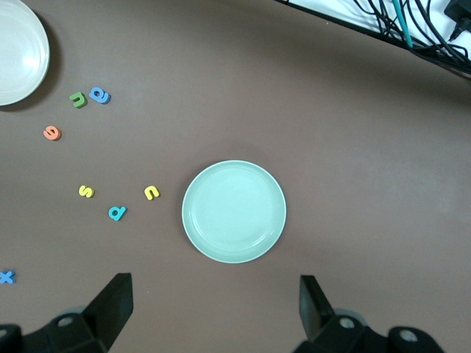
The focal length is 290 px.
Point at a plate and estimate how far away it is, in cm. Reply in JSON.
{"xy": [234, 204], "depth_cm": 56.2}
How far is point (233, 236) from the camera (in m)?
0.566
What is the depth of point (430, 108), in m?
0.574
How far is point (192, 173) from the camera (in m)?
0.559
